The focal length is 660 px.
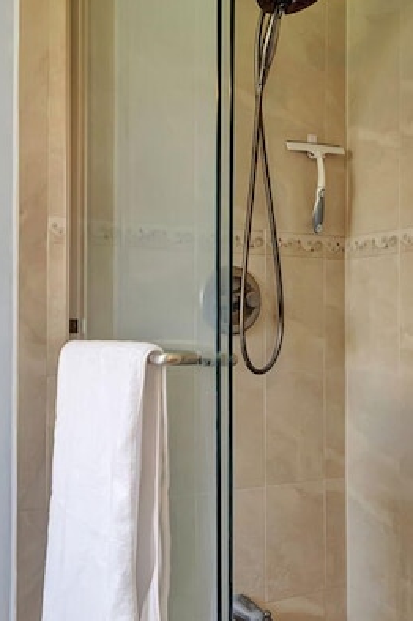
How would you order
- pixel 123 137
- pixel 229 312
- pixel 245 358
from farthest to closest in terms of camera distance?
pixel 245 358, pixel 123 137, pixel 229 312

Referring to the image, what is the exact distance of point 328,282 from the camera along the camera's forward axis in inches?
69.2

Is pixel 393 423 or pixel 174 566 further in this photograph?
pixel 393 423

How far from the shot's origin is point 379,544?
170cm

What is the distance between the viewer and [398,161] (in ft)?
5.42

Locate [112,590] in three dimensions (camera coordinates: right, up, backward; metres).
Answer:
(-0.15, -0.43, -1.02)

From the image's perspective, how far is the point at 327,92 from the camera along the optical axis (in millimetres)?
1756

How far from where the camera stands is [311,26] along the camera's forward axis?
1.71 metres

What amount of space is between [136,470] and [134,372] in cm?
15

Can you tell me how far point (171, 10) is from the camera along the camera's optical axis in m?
1.11

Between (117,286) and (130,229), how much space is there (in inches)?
4.4

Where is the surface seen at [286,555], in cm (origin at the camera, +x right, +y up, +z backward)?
(19, -61, -169)

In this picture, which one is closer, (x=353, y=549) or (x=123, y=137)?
(x=123, y=137)

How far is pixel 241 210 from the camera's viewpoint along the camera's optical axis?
5.13ft

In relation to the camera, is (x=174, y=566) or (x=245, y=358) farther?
(x=245, y=358)

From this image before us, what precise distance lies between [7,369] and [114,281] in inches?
12.3

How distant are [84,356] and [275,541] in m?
0.81

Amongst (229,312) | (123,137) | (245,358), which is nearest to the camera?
(229,312)

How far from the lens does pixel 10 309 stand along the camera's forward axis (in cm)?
136

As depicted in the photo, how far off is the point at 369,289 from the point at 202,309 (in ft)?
2.79

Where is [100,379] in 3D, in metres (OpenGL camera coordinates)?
(-0.18, -0.11, -1.10)

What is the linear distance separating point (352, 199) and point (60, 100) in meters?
0.80

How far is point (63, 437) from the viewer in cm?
118
